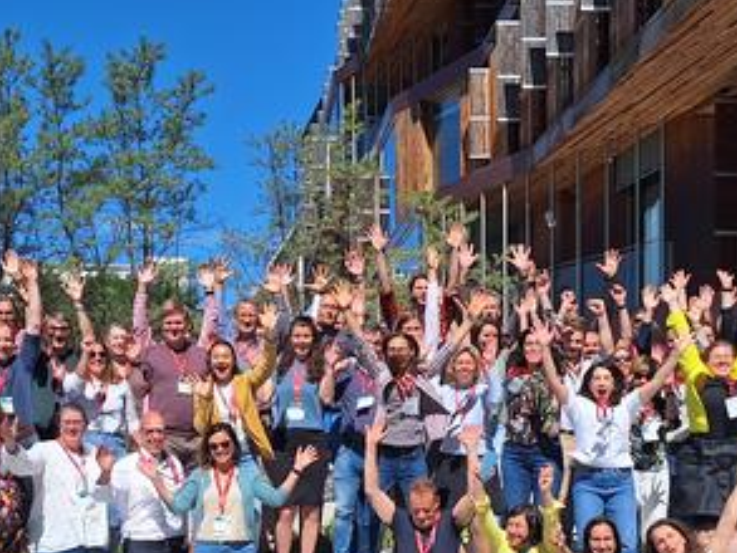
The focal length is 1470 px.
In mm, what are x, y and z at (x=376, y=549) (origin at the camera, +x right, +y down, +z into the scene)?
(51, 1912, 10311)

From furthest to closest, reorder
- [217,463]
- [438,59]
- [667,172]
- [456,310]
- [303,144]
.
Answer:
1. [438,59]
2. [303,144]
3. [667,172]
4. [456,310]
5. [217,463]

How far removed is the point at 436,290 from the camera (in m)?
10.6

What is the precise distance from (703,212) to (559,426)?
11.7m

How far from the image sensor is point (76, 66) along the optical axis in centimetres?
3632

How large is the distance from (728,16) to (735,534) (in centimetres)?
733

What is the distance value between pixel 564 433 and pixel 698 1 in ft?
19.4

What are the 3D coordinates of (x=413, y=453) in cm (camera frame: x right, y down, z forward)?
(30, 118, 976)

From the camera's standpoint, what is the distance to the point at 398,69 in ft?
133

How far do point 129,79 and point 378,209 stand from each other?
26.9ft

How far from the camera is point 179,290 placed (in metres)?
30.3

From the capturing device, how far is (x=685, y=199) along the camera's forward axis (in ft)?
71.0

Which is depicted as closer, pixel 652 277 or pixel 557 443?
pixel 557 443

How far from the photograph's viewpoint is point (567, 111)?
2138 cm

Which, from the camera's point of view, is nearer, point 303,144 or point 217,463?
point 217,463

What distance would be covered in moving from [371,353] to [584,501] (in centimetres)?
170

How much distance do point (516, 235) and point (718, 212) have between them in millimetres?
10187

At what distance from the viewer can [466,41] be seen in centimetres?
3466

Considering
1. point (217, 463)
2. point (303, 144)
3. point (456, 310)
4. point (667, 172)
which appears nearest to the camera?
point (217, 463)

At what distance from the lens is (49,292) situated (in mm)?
29806

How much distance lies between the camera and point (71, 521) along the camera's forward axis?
9.03 metres

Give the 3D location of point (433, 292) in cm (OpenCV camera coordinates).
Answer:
(46, 12, 1050)

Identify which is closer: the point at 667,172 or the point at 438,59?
the point at 667,172
